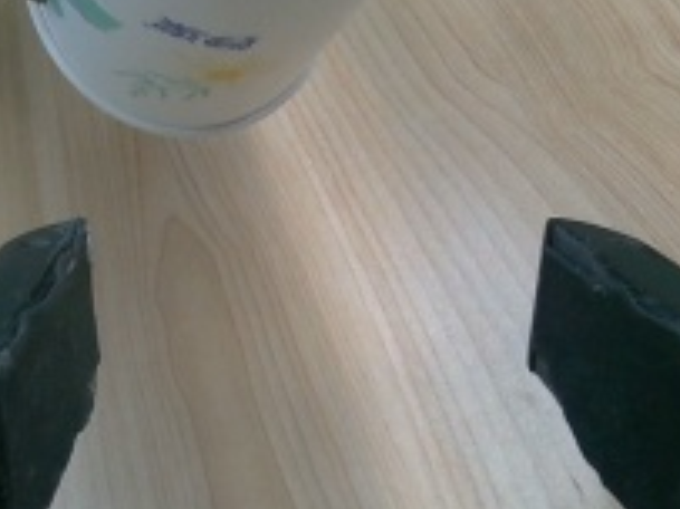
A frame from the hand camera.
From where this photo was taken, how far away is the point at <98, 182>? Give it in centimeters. 26.9
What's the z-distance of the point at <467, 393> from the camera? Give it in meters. 0.209
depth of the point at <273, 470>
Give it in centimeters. 20.1
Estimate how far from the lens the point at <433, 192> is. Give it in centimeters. 25.0
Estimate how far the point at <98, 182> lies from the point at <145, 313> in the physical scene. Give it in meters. 0.065
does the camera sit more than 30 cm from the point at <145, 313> No
